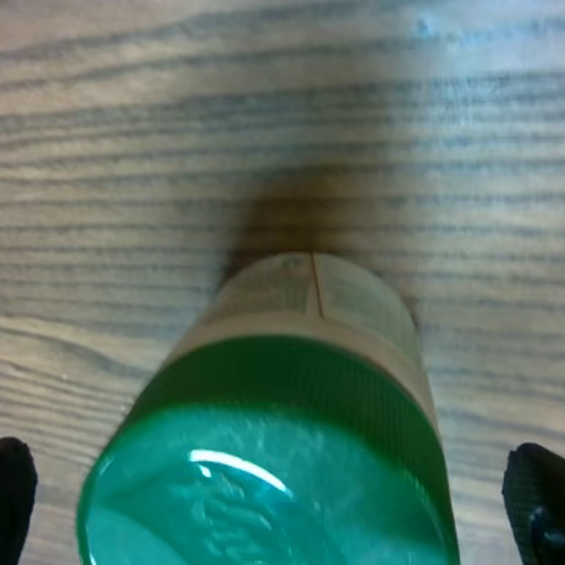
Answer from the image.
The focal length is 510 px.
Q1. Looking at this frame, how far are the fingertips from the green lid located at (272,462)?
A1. 2.2 cm

